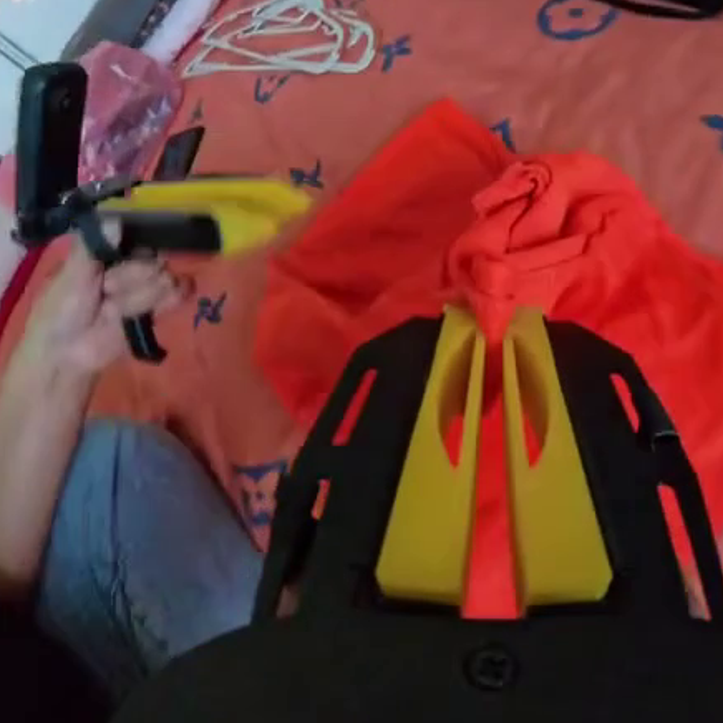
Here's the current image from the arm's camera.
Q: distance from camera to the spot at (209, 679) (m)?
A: about 0.051 m
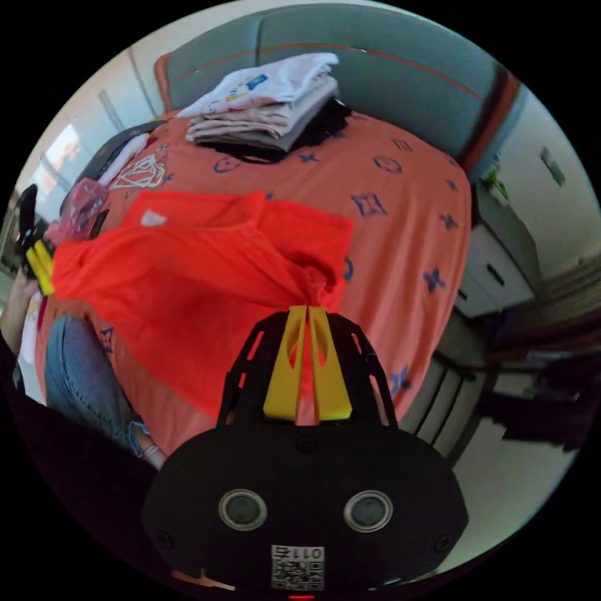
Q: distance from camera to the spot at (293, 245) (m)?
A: about 0.238 m
